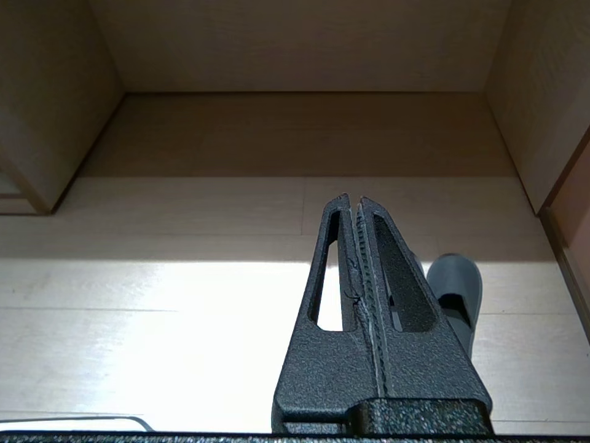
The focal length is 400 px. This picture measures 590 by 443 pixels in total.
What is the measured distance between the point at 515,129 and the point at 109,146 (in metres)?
1.11

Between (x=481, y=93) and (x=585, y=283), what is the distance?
0.72 meters

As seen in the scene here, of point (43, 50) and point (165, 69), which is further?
point (165, 69)

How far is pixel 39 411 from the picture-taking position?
28.03 inches

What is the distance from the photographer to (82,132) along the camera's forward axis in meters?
1.12

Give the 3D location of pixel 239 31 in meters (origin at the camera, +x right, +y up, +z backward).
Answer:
(-0.156, 0.541, -1.146)

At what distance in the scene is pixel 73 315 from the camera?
834 mm

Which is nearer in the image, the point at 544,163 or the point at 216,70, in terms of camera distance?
the point at 544,163

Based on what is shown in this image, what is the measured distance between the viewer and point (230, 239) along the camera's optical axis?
3.045 feet

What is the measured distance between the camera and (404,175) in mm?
1013

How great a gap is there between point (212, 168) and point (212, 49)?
38.3 centimetres

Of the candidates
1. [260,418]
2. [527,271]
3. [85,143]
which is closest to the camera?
[260,418]

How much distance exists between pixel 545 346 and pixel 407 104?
0.79m

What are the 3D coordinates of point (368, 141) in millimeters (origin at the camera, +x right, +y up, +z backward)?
(207, 223, -1104)

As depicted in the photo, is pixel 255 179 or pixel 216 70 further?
pixel 216 70

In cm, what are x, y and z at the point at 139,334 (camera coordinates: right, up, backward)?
(-30.0, -22.0, -79.5)

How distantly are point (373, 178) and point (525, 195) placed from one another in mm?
374

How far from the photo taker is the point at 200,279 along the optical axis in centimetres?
86.6

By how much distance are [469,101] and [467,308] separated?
747mm

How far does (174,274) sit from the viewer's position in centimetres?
87.8

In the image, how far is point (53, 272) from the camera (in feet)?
2.97

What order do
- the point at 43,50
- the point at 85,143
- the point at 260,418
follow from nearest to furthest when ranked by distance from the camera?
the point at 260,418 < the point at 43,50 < the point at 85,143

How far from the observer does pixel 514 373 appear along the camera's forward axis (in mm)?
680
